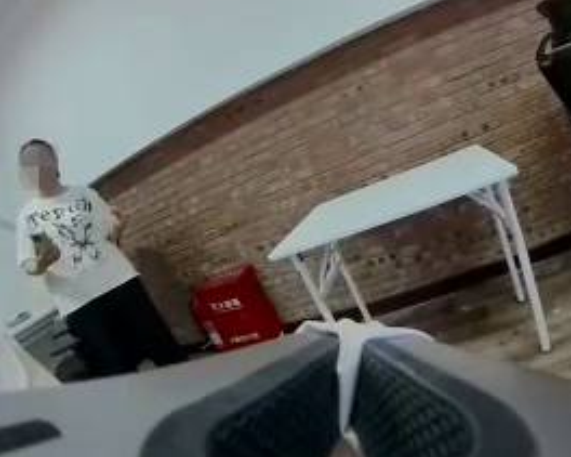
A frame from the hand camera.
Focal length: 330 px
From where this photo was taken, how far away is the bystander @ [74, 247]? Somewhere near 163 centimeters.
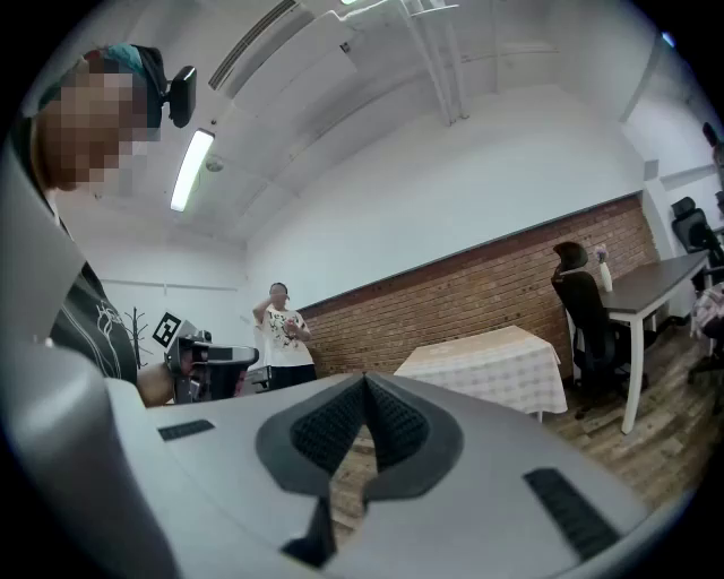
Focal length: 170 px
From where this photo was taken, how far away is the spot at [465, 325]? Somewhere near 137 centimeters.
